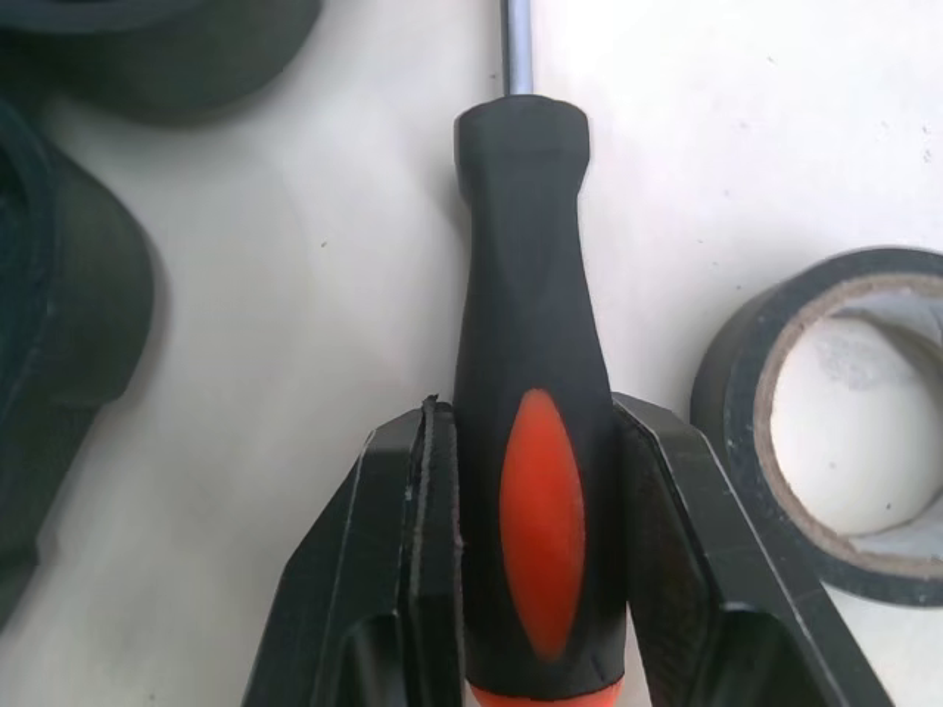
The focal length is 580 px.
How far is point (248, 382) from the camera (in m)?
0.099
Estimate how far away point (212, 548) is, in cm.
9.6
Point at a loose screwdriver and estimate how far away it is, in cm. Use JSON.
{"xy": [529, 488], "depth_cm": 7.7}
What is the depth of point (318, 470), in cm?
9.7
